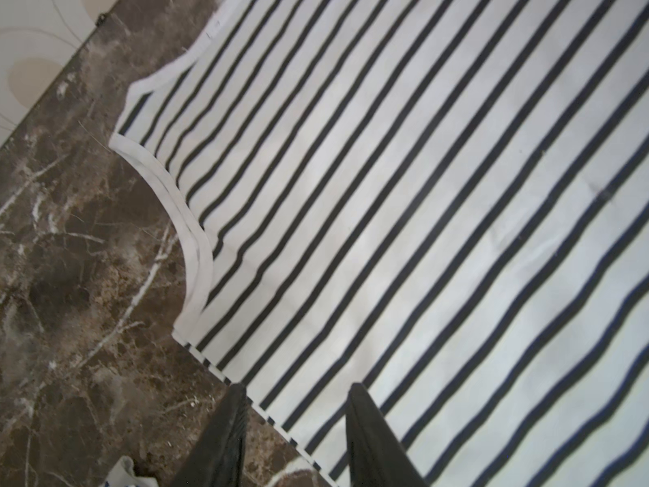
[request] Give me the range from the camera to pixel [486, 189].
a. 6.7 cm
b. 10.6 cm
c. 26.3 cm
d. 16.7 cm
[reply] d.
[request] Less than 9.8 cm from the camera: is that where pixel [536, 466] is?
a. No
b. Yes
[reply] a.
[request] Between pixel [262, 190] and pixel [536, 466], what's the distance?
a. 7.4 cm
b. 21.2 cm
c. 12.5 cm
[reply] b.
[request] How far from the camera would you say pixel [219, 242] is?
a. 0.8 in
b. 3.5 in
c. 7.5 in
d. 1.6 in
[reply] c.
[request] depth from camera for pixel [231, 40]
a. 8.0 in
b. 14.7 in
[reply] a.
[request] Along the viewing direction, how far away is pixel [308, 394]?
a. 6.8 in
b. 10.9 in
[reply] a.
